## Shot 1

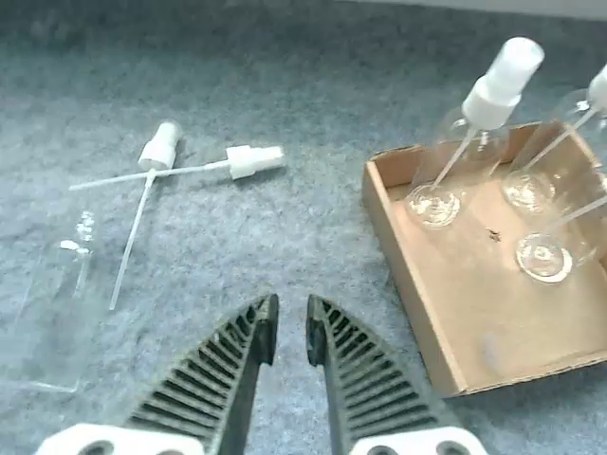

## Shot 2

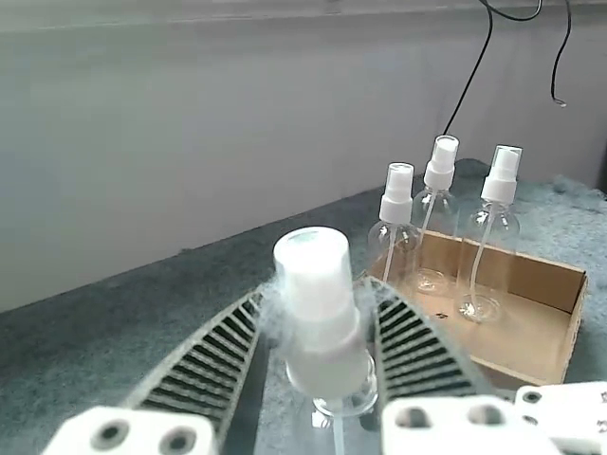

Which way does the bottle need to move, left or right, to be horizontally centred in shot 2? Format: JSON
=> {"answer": "left"}
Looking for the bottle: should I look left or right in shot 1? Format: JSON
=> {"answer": "right"}
